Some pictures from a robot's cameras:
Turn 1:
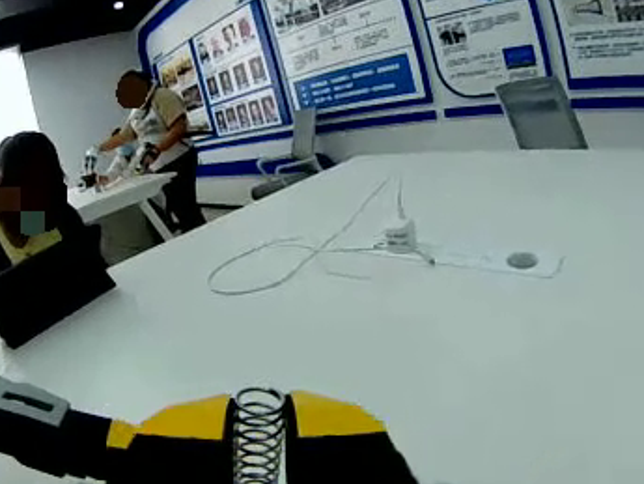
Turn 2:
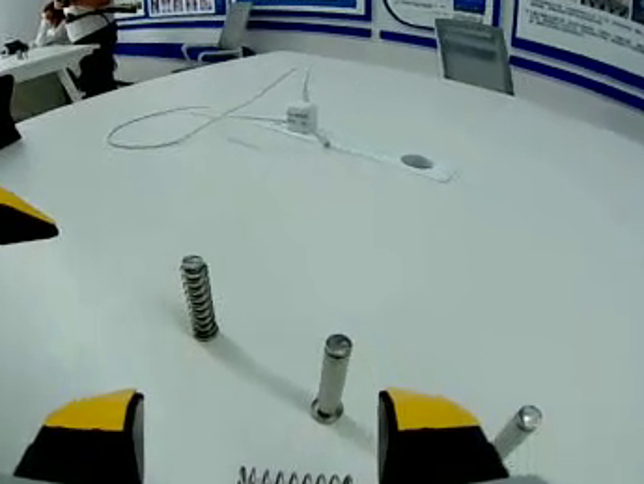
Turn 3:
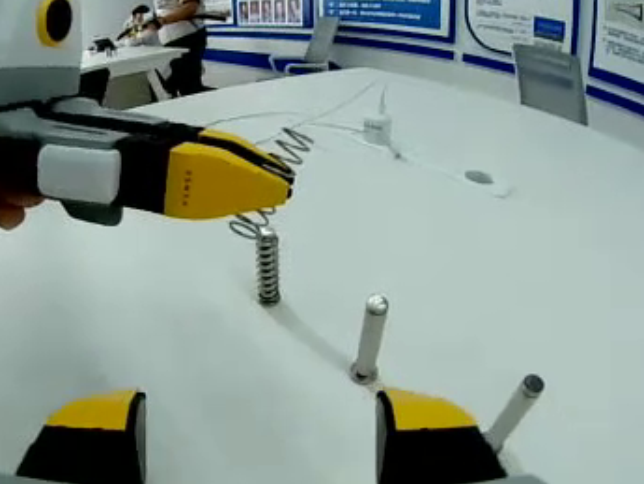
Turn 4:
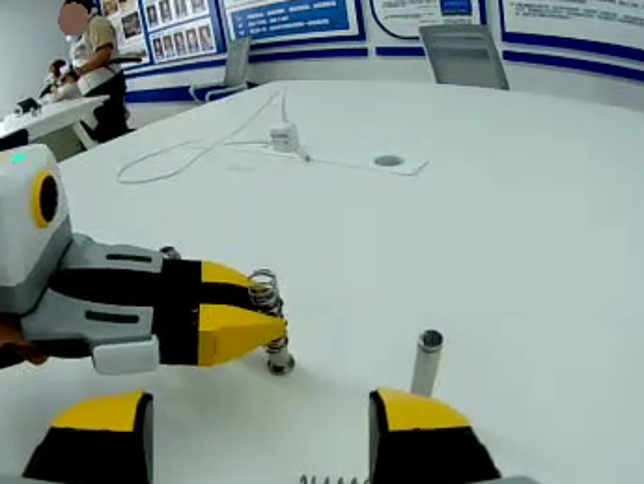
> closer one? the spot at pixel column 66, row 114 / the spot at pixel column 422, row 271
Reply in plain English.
Closer: the spot at pixel column 422, row 271
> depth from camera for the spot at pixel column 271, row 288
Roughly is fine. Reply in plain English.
It's 21 centimeters away.
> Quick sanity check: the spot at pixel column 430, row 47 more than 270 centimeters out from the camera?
No.
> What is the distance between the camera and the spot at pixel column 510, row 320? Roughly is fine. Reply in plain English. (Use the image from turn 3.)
Its depth is about 27 centimeters.
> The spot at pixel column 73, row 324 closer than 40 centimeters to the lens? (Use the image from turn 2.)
Yes.
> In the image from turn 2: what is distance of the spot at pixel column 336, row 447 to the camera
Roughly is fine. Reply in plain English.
Its depth is about 18 centimeters.
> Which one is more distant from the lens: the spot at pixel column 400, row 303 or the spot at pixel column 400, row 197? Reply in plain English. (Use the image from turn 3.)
The spot at pixel column 400, row 197 is deeper.
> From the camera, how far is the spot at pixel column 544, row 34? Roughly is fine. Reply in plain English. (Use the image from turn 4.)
About 156 centimeters from the camera.
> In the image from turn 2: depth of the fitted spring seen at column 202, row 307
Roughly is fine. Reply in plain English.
About 22 centimeters.
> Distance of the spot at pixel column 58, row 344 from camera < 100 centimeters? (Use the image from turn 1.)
Yes.
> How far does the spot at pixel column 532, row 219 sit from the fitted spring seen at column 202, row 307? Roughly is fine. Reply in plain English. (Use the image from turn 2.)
34 centimeters
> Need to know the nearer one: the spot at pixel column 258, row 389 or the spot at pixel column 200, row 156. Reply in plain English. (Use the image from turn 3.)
Going with the spot at pixel column 200, row 156.
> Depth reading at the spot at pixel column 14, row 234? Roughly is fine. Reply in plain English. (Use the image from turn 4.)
The camera is 13 centimeters from the spot at pixel column 14, row 234.
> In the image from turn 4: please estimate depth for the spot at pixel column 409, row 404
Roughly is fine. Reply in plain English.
It's roughly 10 centimeters from the lens.
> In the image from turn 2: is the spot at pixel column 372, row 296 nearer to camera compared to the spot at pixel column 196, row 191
Yes.
